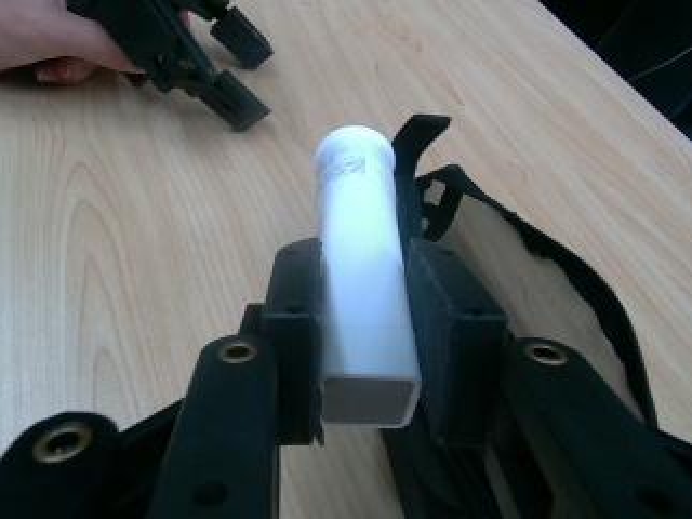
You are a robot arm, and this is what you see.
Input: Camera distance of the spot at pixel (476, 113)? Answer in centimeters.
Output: 37.2
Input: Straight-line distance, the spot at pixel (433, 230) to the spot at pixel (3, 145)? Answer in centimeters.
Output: 24.5
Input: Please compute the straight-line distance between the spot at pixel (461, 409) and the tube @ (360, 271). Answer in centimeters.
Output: 3.9
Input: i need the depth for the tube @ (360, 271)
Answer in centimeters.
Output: 10.8
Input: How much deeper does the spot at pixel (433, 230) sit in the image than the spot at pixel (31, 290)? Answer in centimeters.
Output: 5.2
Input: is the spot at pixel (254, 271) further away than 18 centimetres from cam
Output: Yes
